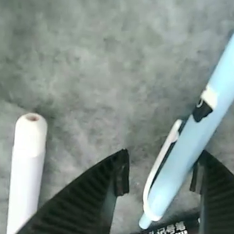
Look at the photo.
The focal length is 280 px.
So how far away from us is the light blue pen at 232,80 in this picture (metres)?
~0.090 m.
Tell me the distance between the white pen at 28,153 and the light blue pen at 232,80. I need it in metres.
~0.083 m.
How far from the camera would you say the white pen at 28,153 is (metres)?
~0.119 m.
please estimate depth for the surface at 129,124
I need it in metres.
~0.114 m.
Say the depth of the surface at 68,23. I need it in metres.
~0.099 m.
